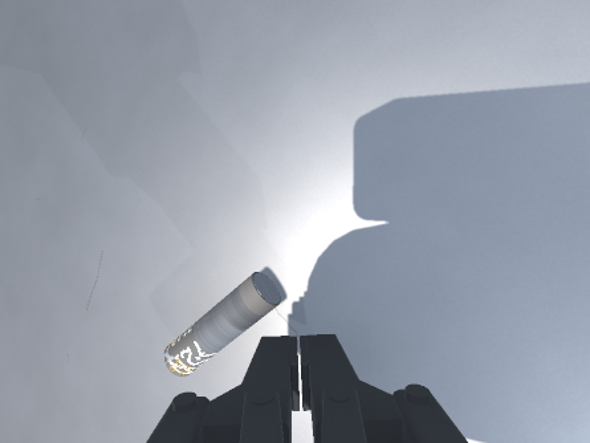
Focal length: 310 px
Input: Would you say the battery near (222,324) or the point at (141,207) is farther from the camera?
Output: point at (141,207)
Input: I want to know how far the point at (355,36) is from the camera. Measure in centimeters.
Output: 10.9
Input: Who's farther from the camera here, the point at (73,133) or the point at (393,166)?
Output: point at (73,133)
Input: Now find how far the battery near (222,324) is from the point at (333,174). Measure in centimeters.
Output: 6.5
